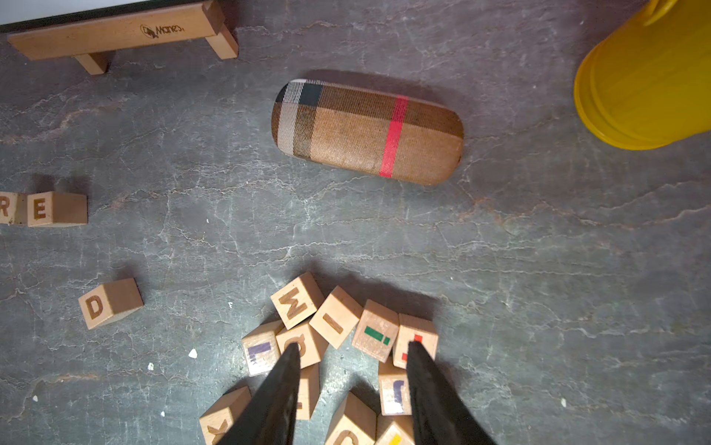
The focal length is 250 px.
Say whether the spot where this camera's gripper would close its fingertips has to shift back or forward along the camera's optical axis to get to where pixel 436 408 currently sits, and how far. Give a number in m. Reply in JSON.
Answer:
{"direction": "back", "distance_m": 0.030}

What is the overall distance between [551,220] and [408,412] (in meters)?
0.184

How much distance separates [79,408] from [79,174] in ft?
0.768

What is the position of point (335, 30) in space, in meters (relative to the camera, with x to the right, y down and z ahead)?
(-0.016, -0.171, 0.243)

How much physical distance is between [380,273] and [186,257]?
0.197 metres

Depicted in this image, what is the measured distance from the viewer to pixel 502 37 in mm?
220

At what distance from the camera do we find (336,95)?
19.9cm

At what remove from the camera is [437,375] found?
0.076 metres

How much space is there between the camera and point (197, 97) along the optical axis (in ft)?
0.857

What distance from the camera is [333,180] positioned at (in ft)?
0.775

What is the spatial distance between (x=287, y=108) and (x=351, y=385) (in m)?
0.233

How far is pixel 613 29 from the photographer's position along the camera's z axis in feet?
0.680

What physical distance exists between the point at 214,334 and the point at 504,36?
0.374 metres

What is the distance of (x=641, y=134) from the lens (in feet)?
0.599

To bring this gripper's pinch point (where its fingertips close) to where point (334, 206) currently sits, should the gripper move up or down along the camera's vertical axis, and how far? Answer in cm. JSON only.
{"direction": "up", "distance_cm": 6.1}

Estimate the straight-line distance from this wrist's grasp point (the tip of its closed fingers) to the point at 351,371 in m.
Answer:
0.151

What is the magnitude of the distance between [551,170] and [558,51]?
0.317 ft

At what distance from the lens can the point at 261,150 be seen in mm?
248

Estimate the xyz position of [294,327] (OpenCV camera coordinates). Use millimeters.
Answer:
(-47, 84, 206)

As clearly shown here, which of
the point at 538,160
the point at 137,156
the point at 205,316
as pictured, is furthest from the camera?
the point at 137,156

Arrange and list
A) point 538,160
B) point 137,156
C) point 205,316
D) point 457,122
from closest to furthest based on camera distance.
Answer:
point 457,122, point 538,160, point 205,316, point 137,156

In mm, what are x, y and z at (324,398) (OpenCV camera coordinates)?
(-25, 153, 227)

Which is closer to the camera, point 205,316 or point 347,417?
point 347,417

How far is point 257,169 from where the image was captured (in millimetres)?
248

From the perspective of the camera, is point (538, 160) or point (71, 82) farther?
point (71, 82)

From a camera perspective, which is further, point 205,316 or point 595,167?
point 205,316

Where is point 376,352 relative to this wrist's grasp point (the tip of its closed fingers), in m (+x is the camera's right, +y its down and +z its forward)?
(0.019, 0.046, 0.098)
